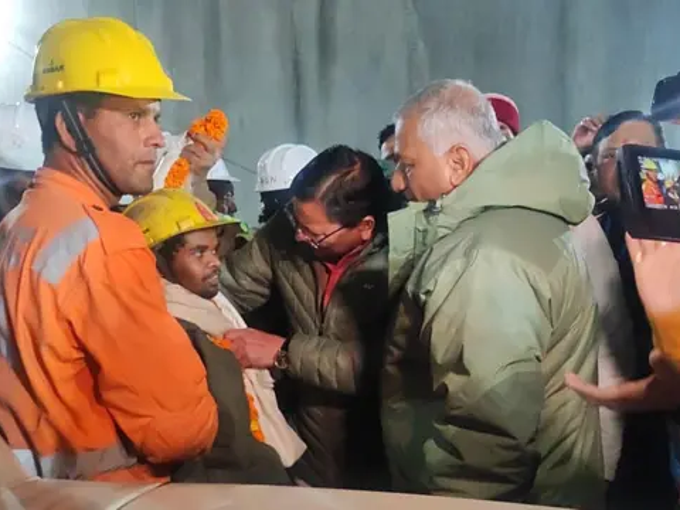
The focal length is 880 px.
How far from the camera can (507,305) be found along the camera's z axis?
1.86 metres

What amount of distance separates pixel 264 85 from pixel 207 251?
4.46 metres

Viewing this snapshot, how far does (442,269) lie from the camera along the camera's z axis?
6.29ft

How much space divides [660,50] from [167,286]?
471cm

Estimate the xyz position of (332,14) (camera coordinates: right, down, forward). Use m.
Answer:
(-0.06, -1.88, 6.92)

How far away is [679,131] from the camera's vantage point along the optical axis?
18.4 ft

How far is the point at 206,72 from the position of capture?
6874 mm

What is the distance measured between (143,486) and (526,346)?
3.04 feet

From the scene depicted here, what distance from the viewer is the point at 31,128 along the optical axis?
3.26 m

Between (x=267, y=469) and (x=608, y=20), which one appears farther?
(x=608, y=20)

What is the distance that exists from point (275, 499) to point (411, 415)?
1071 mm

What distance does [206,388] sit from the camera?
1819 mm

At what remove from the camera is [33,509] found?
1148 mm

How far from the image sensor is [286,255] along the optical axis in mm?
3027

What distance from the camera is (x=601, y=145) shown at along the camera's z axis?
3105 millimetres

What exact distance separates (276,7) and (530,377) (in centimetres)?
559

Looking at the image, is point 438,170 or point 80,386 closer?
point 80,386

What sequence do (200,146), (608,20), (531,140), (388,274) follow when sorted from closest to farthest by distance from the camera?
(531,140), (388,274), (200,146), (608,20)

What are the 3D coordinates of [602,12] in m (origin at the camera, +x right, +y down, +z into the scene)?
(1.87, -1.73, 6.28)

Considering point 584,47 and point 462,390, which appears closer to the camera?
point 462,390

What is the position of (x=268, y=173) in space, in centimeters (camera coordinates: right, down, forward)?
(-38, -43, 471)

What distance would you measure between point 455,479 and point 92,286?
0.88 metres

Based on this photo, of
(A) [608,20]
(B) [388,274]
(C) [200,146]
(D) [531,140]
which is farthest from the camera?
(A) [608,20]
